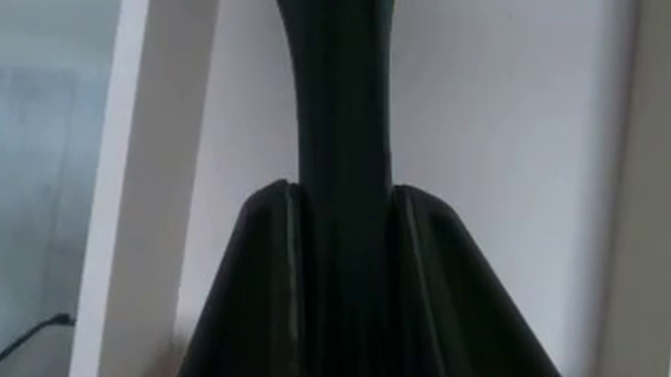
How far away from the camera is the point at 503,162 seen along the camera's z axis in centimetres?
54.4

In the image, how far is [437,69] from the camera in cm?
55.8

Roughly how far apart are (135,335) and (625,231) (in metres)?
0.351

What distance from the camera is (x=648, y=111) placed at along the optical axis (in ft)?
1.604

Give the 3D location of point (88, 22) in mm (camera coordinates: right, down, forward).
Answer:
(-238, -159, 663)

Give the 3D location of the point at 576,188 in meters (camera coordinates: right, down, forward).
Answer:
(0.179, 0.000, 0.533)

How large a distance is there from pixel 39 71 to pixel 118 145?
0.659 m

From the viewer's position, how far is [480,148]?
54.7 cm

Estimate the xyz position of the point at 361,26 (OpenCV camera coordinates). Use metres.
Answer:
(0.005, -0.031, 0.137)

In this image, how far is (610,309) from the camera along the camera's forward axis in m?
0.512

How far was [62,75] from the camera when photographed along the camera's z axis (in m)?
0.994

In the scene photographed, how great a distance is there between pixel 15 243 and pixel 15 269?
3.8cm

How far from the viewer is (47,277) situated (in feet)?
3.257

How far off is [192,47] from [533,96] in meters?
0.262

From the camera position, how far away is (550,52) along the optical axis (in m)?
0.554

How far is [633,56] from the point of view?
52.6cm
